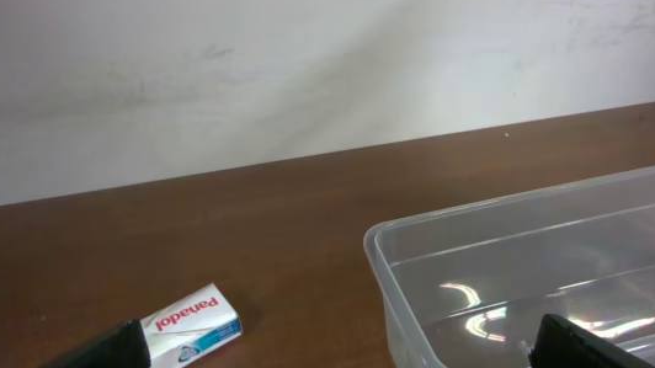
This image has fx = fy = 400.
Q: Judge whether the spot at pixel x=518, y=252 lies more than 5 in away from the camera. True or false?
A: true
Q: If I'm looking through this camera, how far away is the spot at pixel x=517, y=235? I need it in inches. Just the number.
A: 11.3
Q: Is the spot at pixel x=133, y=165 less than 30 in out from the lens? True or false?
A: true
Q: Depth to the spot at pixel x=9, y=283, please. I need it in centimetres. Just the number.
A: 42.3
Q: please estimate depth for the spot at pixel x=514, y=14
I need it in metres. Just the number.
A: 0.585
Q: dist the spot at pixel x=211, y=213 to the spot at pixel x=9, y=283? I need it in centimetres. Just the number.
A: 21.4
